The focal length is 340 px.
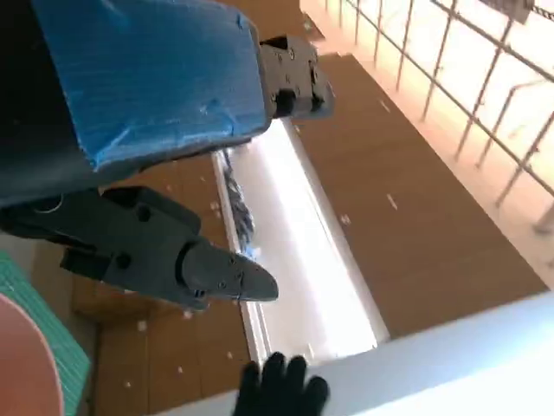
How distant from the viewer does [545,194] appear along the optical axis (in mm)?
2481

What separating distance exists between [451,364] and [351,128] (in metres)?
1.979

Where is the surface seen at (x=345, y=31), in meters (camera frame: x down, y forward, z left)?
(-2.338, 4.421, -0.918)

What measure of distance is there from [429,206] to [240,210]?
1305mm

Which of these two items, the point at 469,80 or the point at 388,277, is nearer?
the point at 388,277

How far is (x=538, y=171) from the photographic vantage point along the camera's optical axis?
8.270 feet

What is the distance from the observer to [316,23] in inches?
182.35

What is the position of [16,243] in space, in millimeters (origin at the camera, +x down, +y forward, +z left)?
(140, 1427, 1100)

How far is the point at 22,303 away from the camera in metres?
0.418

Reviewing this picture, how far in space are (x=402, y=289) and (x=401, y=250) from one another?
0.771ft

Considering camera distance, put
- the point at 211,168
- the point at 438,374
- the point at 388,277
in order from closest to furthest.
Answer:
1. the point at 438,374
2. the point at 388,277
3. the point at 211,168

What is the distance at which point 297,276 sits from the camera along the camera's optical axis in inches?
88.71

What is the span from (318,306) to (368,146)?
3.870ft

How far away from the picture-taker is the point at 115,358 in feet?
5.674

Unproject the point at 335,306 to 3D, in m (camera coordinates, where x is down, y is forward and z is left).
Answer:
(0.591, 2.085, -0.366)

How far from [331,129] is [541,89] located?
5.113 ft

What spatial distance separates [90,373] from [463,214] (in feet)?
7.099

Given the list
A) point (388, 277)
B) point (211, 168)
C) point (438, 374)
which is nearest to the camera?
point (438, 374)

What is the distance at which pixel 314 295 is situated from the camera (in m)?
2.148

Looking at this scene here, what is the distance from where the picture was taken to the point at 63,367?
461 millimetres

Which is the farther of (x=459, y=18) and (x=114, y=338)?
(x=459, y=18)

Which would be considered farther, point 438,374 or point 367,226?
point 367,226

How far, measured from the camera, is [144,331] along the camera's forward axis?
180.6cm
